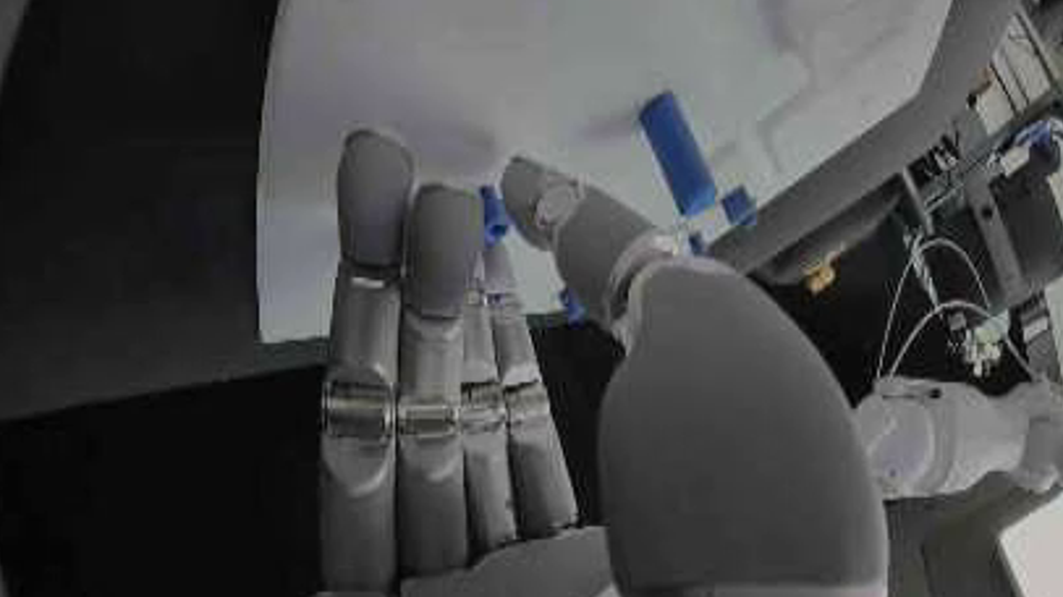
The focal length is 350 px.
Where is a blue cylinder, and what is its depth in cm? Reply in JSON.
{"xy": [674, 145], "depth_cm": 12.8}
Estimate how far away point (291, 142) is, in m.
0.08
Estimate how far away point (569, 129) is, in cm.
14.1
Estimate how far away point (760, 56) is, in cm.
13.8
